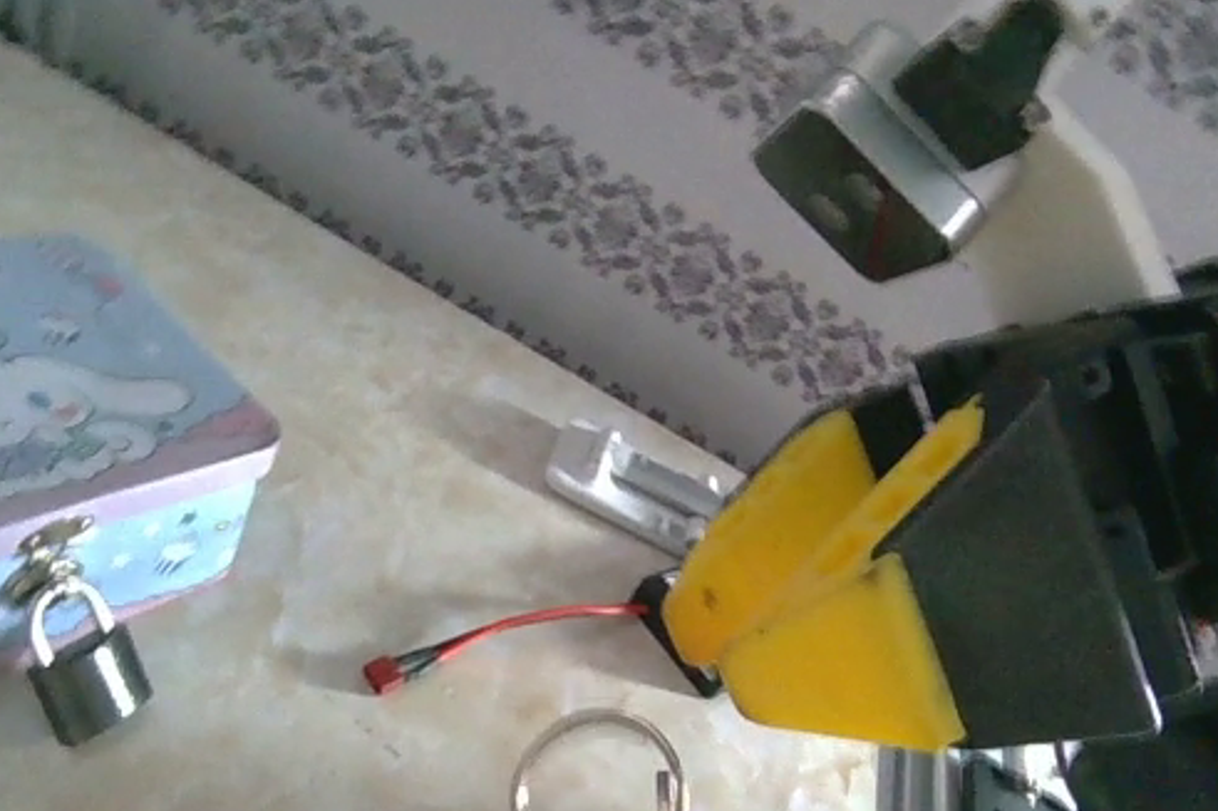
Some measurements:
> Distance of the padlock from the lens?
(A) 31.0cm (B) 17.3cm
A
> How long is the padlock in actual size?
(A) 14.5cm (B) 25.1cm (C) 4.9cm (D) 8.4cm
C
